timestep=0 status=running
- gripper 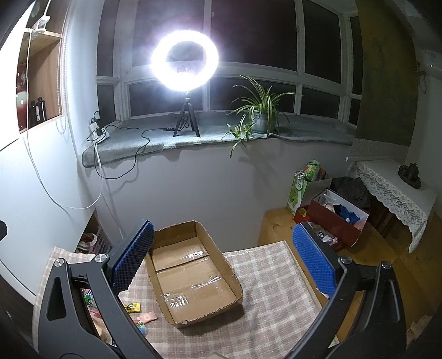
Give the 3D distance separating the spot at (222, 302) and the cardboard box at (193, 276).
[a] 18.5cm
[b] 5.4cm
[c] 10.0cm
[c]

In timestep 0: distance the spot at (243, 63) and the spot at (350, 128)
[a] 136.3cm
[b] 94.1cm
[a]

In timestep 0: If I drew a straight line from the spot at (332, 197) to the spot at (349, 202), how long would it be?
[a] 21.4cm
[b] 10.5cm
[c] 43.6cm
[b]

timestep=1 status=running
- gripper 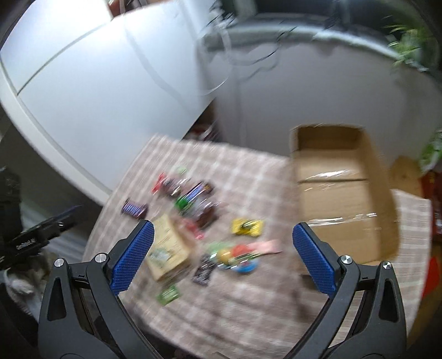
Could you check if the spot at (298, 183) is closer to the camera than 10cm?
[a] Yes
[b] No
[b]

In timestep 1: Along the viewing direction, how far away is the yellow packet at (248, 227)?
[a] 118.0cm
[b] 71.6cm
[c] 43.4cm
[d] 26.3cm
[d]

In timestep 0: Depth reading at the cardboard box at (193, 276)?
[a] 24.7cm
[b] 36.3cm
[b]

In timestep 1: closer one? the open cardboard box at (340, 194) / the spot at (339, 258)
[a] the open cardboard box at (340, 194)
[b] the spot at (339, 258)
[b]

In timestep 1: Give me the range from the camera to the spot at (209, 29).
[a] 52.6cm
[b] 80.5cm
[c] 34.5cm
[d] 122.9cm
[a]

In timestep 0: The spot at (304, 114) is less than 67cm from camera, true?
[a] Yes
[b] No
[b]

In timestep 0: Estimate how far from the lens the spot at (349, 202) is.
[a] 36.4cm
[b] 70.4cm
[b]

